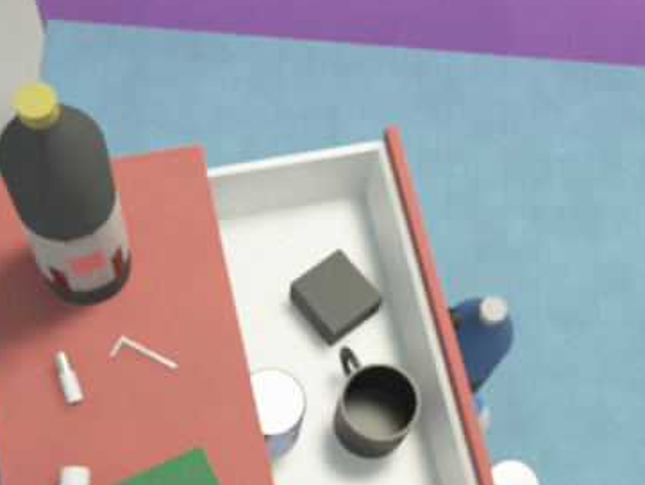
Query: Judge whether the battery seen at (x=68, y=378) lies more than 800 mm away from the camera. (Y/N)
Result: Y.
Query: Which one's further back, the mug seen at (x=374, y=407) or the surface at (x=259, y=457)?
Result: mug seen at (x=374, y=407)
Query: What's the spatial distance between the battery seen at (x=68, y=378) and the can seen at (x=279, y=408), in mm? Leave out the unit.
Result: 212
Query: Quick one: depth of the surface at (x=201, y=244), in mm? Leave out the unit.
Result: 1119
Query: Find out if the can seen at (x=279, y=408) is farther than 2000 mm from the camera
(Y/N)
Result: N.
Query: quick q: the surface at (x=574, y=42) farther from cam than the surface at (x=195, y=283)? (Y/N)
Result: Y.
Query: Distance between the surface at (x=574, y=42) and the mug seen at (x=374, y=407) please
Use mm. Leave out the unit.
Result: 815
